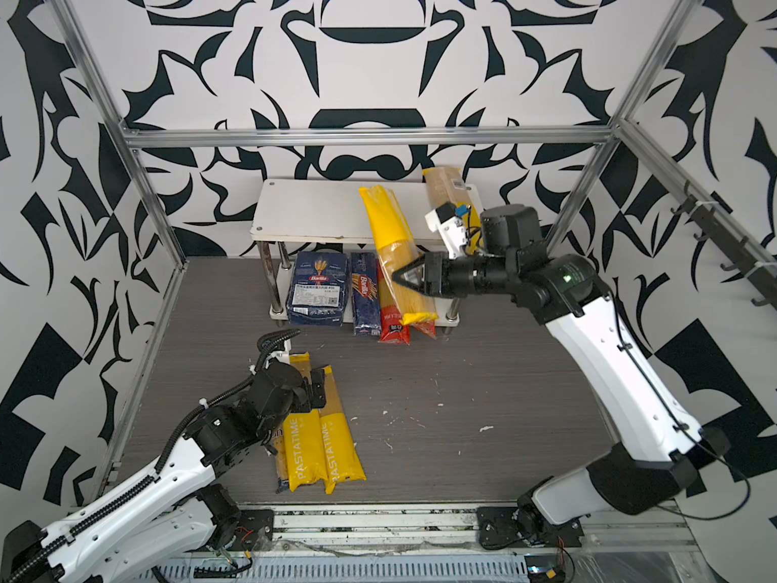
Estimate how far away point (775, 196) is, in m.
0.607
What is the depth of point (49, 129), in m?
0.735
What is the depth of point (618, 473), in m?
0.446
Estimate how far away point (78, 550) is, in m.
0.411
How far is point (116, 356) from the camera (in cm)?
94.8
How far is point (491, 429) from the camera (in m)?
0.881
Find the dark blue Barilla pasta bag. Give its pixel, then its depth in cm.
(317, 280), 99.6 cm
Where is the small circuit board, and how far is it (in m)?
(546, 571), 0.712 m
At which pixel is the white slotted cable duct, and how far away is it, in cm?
(247, 569), 70.9 cm
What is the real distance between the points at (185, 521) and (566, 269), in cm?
65.9
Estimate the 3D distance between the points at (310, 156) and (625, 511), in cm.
94.7
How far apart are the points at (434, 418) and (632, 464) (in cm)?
48.0
